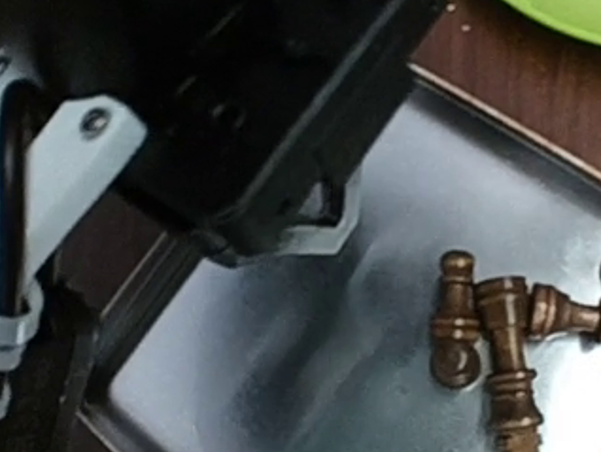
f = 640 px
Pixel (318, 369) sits 20 centimetres from the camera.
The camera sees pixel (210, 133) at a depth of 10 centimetres.
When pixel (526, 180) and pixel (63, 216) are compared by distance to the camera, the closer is pixel (63, 216).
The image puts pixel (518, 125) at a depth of 20 centimetres.
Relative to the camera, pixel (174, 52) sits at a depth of 10 centimetres.
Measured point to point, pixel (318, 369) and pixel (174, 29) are 13 centimetres apart.
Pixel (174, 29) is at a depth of 10 centimetres.
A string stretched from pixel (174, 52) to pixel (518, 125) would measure 13 centimetres.
